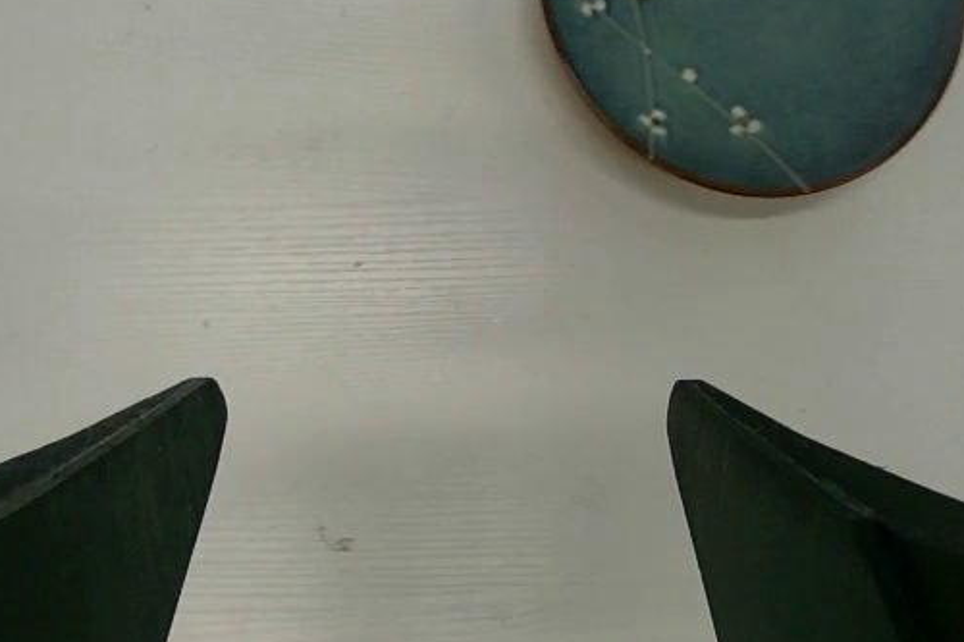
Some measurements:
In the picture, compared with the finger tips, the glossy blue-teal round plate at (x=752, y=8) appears higher.
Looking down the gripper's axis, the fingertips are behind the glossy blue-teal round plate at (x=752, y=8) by 26.2 centimeters.
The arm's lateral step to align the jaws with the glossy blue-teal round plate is 14.0 centimeters right.
